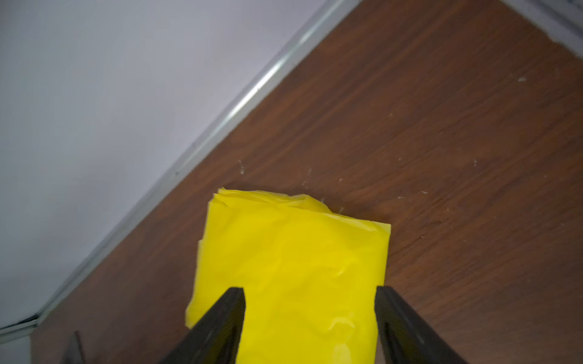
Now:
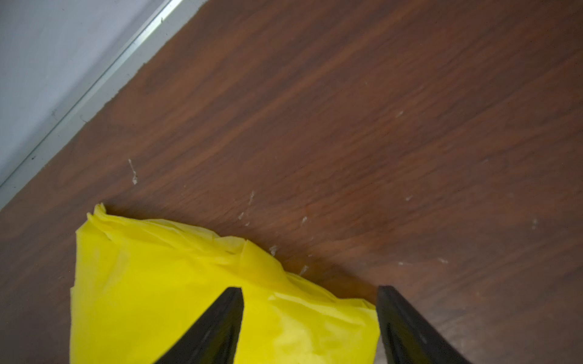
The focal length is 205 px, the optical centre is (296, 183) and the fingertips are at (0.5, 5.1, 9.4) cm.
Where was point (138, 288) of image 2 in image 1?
[244, 229]
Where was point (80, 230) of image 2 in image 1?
[210, 202]
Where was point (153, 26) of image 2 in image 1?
[253, 92]
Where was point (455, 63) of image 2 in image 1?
[418, 85]
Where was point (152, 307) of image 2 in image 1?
[252, 238]
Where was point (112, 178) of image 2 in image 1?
[229, 172]
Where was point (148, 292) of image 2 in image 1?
[250, 230]
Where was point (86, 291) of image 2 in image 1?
[211, 238]
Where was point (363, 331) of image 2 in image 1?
[377, 237]
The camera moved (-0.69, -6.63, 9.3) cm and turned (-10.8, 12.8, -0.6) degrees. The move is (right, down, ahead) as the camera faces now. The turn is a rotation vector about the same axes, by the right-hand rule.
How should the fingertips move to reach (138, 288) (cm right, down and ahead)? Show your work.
In image 1: (244, 229)
Lens distortion: small
With the camera's turn undone = (244, 229) rotated by (10.8, -12.8, 0.6) degrees = (193, 191)
Shift in y = 191 - 288 = -97 px
Pixels from centre = 191 - 183 = 8 px
Depth = (focal length * move down - pixels from centre * move ahead) / shift = (205 * (-6.63) - 8 * 9.3) / (-97) = (-1359.15 - 74.4) / (-97) = -1433.55 / (-97) = 14.8 cm
Right of the camera ~ -11.5 cm
Down from the camera ~ 7.1 cm
From the fingertips = (right, down, depth) - fingertips = (-11.5, 7.1, 14.8) - (0.5, 5.1, 9.4) = (-12.0, 2.0, 5.4) cm
Between the fingers? no
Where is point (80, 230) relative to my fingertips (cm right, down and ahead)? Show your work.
In image 1: (210, 202)
Lens distortion: small
With the camera's turn undone = (210, 202) rotated by (10.8, -12.8, 0.6) degrees = (149, 162)
Shift in x = 149 - 80 = 69 px
Pixels from centre = 149 - 296 = -147 px
Depth = (focal length * move right - pixels from centre * move ahead) / shift = (205 * (-0.69) - (-147) * 9.3) / 69 = (-141.45 - (-1367.1)) / 69 = 1225.65 / 69 = 17.8 cm
Right of the camera ~ -18.9 cm
Down from the camera ~ 3.8 cm
From the fingertips = (right, down, depth) - fingertips = (-18.9, 3.8, 17.8) - (0.5, 5.1, 9.4) = (-19.4, -1.3, 8.4) cm
Between the fingers? no
